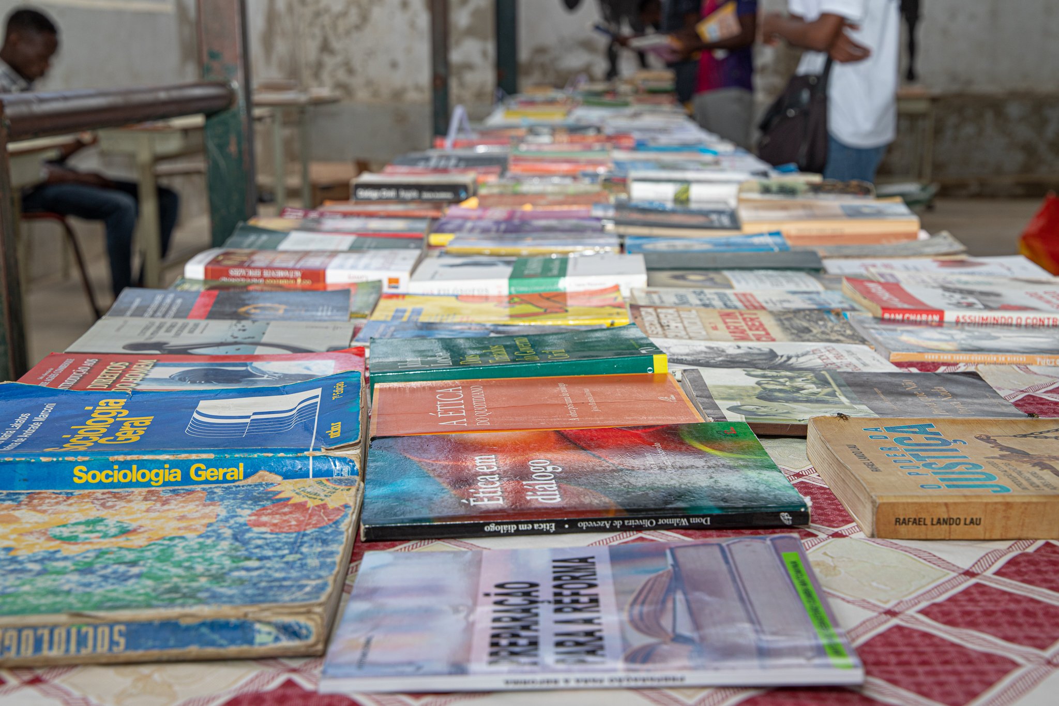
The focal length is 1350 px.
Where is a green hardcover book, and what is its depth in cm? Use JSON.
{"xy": [515, 356], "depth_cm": 96.3}
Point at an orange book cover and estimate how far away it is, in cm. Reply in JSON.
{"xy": [527, 405], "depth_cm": 89.2}
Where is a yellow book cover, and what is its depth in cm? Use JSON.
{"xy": [506, 309], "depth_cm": 113.0}
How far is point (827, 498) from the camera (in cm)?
81.7
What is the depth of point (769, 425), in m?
0.888
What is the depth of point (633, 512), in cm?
76.8
